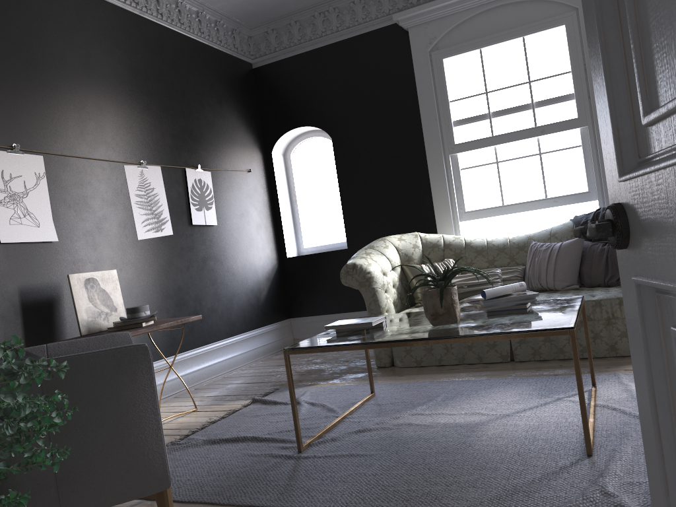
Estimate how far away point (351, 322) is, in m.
3.406
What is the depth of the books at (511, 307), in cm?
338.3
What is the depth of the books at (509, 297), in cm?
338.2
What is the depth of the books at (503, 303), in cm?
339.6
